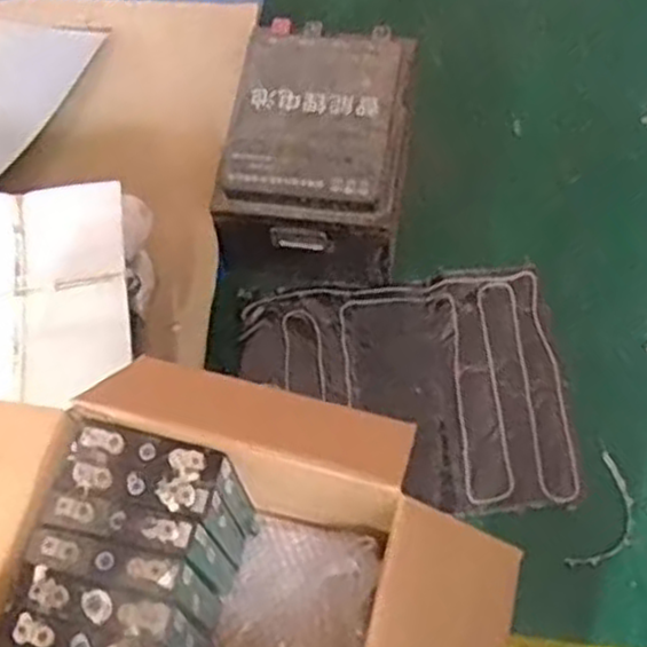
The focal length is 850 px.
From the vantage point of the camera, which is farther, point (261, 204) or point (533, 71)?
point (533, 71)

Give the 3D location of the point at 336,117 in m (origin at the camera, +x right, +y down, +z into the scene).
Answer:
(0.020, -0.337, 1.396)

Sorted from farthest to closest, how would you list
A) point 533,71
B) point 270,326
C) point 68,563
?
1. point 533,71
2. point 270,326
3. point 68,563

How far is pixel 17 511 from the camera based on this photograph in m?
0.719

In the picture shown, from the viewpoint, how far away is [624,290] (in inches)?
61.22

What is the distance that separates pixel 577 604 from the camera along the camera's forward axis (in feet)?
4.485

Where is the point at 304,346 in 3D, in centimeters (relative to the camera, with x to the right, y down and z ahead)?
(-3.5, 4.1, 154.5)

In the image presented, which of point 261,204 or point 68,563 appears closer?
point 68,563

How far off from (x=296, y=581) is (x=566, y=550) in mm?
668

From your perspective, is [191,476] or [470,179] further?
[470,179]

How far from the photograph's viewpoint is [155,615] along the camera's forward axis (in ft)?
2.260

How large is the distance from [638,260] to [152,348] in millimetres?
886

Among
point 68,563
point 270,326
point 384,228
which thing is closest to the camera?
point 68,563

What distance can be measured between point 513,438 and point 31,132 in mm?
1010

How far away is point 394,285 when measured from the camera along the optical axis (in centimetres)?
154.5

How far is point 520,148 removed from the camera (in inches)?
64.98

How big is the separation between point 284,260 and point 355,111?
1.025ft

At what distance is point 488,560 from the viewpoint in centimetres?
72.8

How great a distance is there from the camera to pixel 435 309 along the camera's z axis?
154.8 cm

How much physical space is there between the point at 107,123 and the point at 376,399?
696mm

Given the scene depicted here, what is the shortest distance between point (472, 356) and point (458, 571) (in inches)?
33.34

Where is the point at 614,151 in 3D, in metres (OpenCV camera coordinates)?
(0.557, -0.329, 1.657)

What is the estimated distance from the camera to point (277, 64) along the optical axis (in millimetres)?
1467
